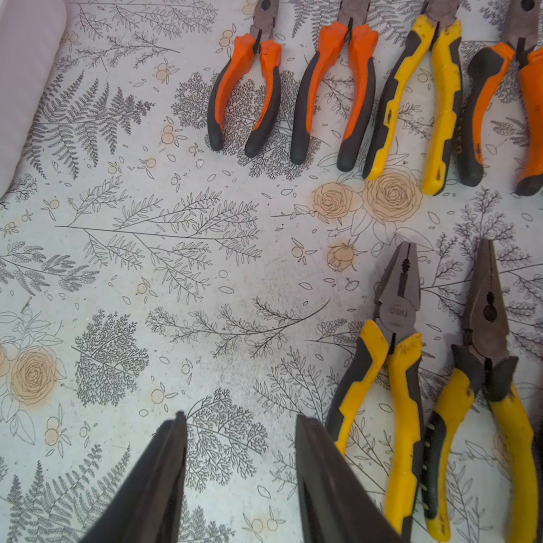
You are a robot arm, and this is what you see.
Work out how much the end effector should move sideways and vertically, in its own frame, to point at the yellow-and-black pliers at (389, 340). Right by 9.1 centimetres, then down by 3.2 centimetres.
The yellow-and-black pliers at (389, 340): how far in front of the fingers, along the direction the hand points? 8.4 centimetres.
